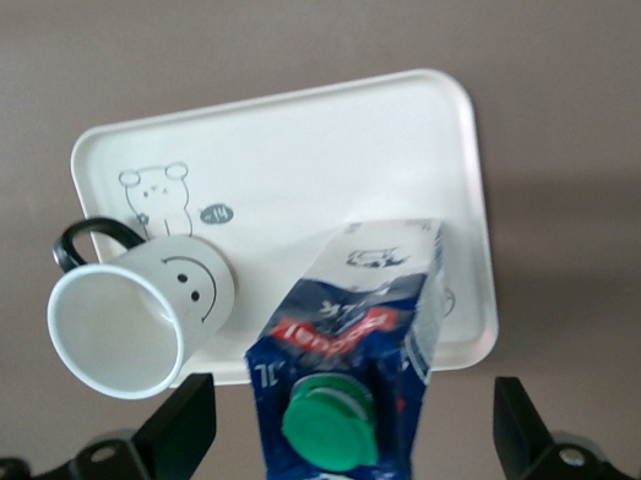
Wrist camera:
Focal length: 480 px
Scanning the image right to left, which of the white cup at (x=130, y=317) or the green cap at (x=329, y=425) would the arm reach last?
Answer: the white cup
Is `depth(the green cap at (x=329, y=425)) - depth(the white cup at (x=130, y=317))` positive or negative?
Answer: negative
If a push sent the white cup at (x=130, y=317) sliding toward the green cap at (x=329, y=425), which direction would it head from the camera's viewpoint, left or right?
Answer: right
A robot must reject the incorrect claim about distance to the camera. Which does it reject: the green cap at (x=329, y=425) is nearer or the white cup at (x=130, y=317) is nearer?
Answer: the white cup is nearer
